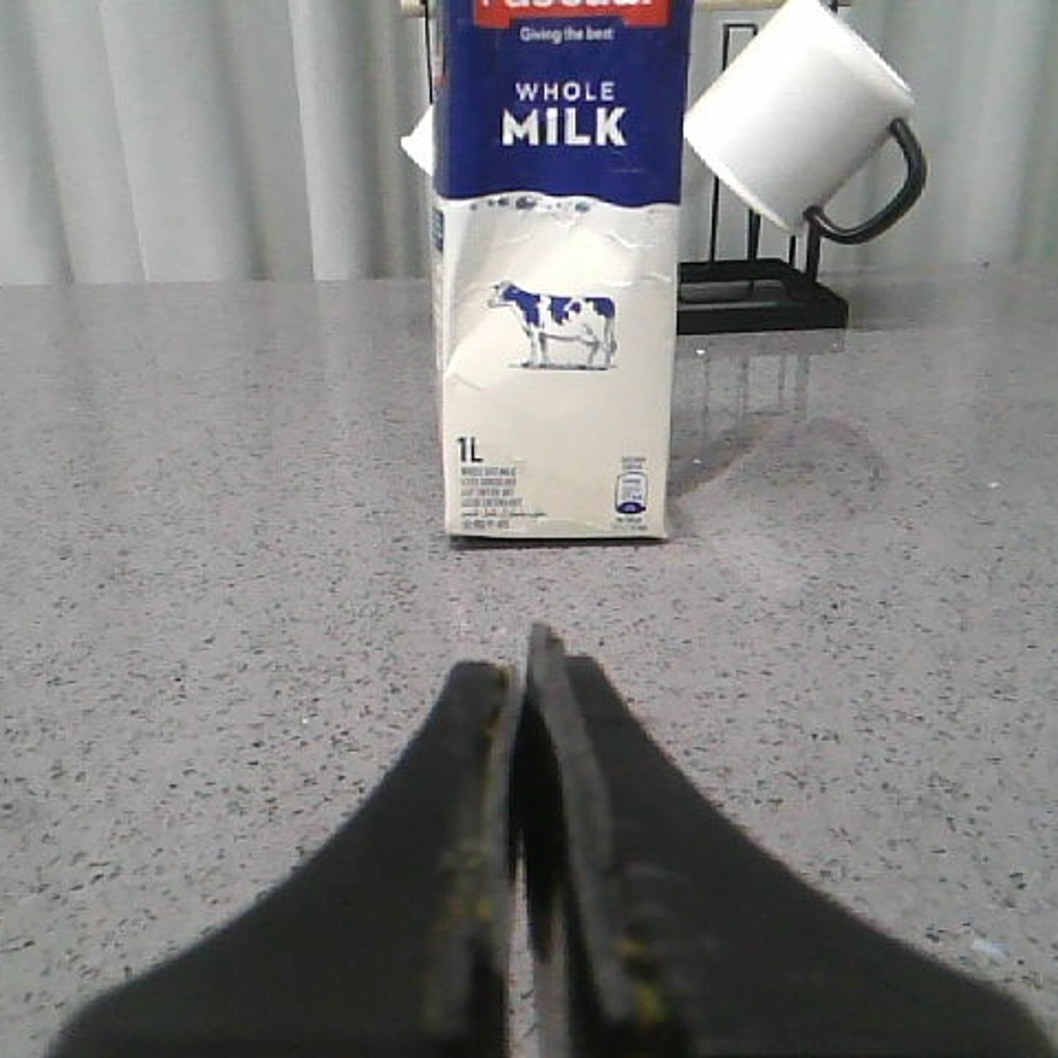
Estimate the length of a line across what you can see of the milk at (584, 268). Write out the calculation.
Actual size ≈ 7.1 cm
Edges: (435, 265), (676, 270)
Apparent size = √((676 - 435)² + (270 - 265)²) = 241 px
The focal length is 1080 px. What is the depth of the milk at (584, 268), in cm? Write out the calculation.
Depth = focal length · actual size / apparent size = 1080 · 7.1 / 241 = 31.8 cm
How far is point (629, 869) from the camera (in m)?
0.07
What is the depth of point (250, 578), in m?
0.34
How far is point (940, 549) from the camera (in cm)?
34.8
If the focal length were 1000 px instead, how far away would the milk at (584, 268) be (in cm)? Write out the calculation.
Depth = focal length · actual size / apparent size = 1000 · 7.1 / 241 = 29.5 cm
